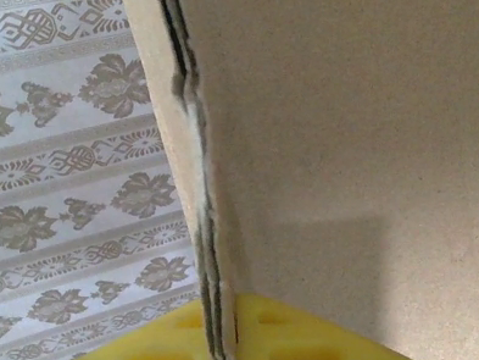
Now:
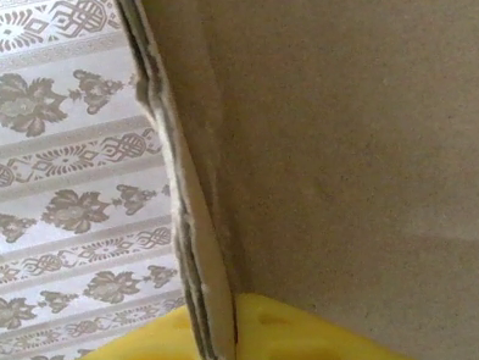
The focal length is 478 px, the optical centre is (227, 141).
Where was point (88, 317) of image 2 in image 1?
[32, 341]
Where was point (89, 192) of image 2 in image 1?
[36, 207]
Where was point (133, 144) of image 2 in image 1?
[82, 157]
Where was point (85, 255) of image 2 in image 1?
[31, 274]
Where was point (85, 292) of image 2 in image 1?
[30, 314]
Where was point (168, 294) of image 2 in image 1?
[116, 310]
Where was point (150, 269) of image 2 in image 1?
[98, 284]
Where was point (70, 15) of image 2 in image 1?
[19, 27]
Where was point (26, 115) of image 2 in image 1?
out of view
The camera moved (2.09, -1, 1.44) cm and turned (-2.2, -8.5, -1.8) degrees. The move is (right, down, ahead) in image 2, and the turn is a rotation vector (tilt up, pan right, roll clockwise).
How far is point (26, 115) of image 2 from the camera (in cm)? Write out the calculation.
Match in image 1: out of view, so can't triangulate
Estimated depth ≈ 43.9 cm
